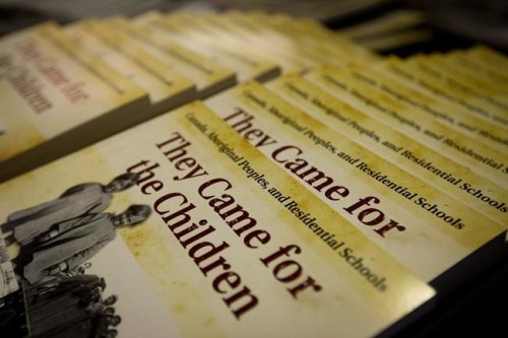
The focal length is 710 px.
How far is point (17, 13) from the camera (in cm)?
121.3
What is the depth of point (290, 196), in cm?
52.2
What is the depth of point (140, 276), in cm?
49.2
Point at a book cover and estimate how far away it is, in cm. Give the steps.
Location: (210, 45)
Endpoints: (138, 15), (276, 75)
Apparent span = √((276 − 138)² + (75 − 15)²) = 150 px
True span ≈ 19.0 cm
Distance = focal length × true span / apparent span = 710 × 19.0 / 150 = 89.9 cm
